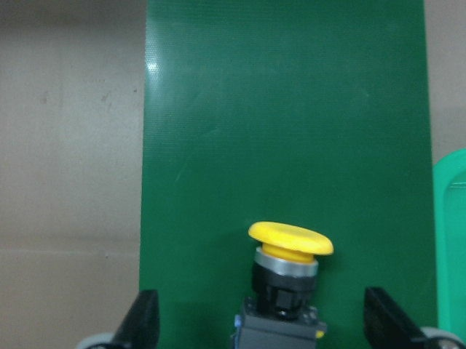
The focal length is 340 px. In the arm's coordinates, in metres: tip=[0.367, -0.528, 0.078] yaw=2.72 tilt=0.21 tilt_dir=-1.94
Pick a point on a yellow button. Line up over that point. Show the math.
Yellow button: at (289, 251)
Where the gripper would land: (260, 298)
Gap right in the picture ~ 0.013 m
Gap up in the picture ~ 0.023 m
Picture right, in the arm's axes = (cos(yaw), sin(yaw)) = (cos(2.72), sin(2.72)) = (-0.912, 0.409)
Picture up, in the arm's axes = (-sin(yaw), cos(yaw)) = (-0.409, -0.912)
Move = gap right * picture right + gap up * picture up = 0.013 * (-0.912, 0.409) + 0.023 * (-0.409, -0.912) = (-0.021, -0.016) m
Goal = tip + move = (0.367, -0.528) + (-0.021, -0.016) = (0.346, -0.544) m
Length of the move = sqrt((-0.021)**2 + (-0.016)**2) = 0.026 m
Lined up to begin with (within 0.02 m)? 0.026 >= 0.02, so no
